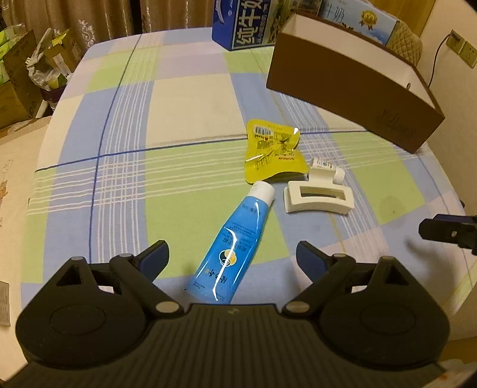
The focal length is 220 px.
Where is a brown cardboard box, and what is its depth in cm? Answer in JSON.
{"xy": [323, 64], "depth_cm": 29.6}
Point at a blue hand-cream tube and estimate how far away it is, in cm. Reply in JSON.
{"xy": [216, 281], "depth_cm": 20.3}
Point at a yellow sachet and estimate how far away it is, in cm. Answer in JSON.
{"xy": [270, 154], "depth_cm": 28.2}
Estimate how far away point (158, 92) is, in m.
0.348
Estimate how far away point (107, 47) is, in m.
0.442
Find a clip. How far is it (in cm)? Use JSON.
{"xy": [323, 192], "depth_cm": 25.4}
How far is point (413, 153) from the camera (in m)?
0.350
